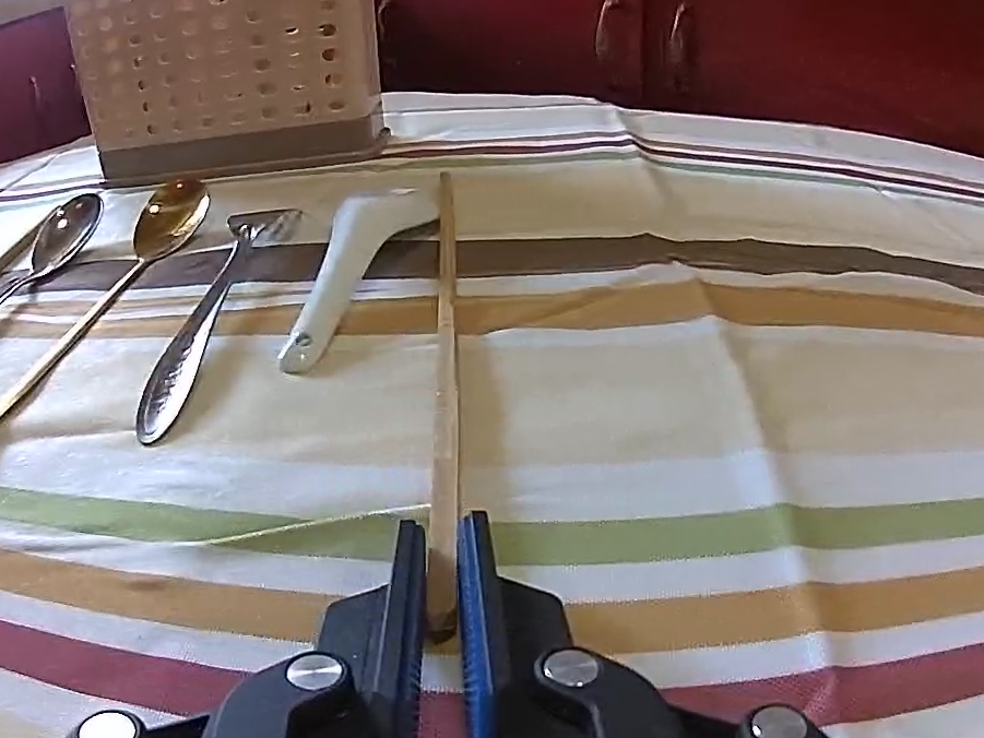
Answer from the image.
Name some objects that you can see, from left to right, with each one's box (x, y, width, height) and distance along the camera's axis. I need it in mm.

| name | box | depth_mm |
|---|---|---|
| silver fork | [135, 210, 166, 234] | 184 |
| white ceramic spoon | [278, 189, 160, 185] | 237 |

